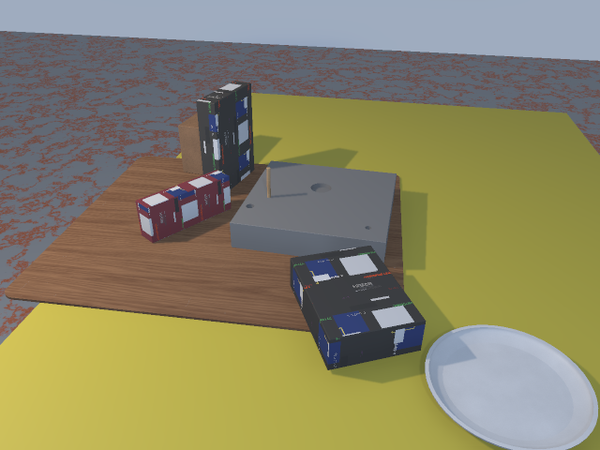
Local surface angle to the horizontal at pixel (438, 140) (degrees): 0 deg
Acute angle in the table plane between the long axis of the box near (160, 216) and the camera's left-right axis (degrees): 46 deg
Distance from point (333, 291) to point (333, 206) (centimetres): 17.8cm
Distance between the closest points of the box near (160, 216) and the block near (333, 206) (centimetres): 3.2cm
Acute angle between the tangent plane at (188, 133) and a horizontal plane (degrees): 90 deg
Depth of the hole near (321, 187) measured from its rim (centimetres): 0.6cm
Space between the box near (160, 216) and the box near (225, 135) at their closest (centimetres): 1.4cm
